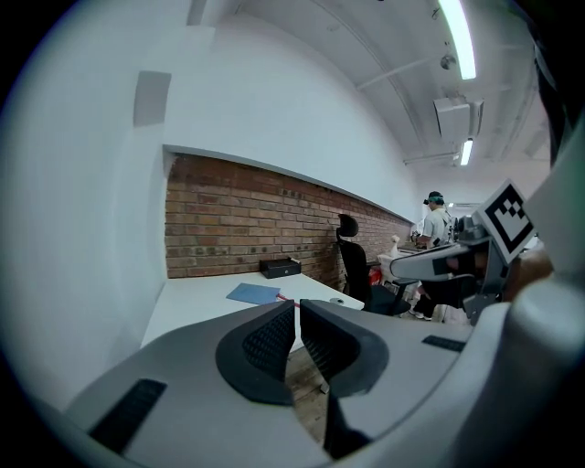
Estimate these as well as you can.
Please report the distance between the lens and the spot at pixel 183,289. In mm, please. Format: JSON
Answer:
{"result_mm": 515}
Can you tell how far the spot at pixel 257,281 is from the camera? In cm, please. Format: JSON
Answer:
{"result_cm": 74.3}
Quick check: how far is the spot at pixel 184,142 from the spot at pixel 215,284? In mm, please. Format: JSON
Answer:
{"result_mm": 705}
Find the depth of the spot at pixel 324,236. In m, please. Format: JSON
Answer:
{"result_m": 1.244}
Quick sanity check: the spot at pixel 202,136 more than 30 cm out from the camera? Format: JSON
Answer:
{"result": true}
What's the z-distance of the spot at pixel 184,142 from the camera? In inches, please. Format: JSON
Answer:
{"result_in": 18.3}
